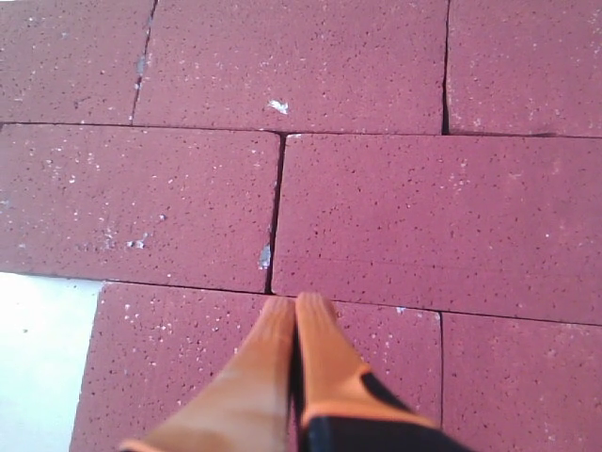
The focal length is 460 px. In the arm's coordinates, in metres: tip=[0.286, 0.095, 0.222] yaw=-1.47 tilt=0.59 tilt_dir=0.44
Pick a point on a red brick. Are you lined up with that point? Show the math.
Red brick: at (448, 223)
Where the gripper would land: (356, 313)
Error right in the picture ~ 0.060 m
Error up in the picture ~ 0.059 m
Picture right, in the arm's axes = (cos(yaw), sin(yaw)) = (cos(-1.47), sin(-1.47)) = (0.101, -0.995)
Picture up, in the arm's axes = (-sin(yaw), cos(yaw)) = (0.995, 0.101)
Move = error right * picture right + error up * picture up = 0.060 * (0.101, -0.995) + 0.059 * (0.995, 0.101) = (0.065, -0.054) m
New position = tip + move = (0.286, 0.095) + (0.065, -0.054) = (0.351, 0.041) m
Distance to move = sqrt(0.065**2 + (-0.054)**2) = 0.085 m
Lined up (within 0.02 m)? 0.085 >= 0.02, so no
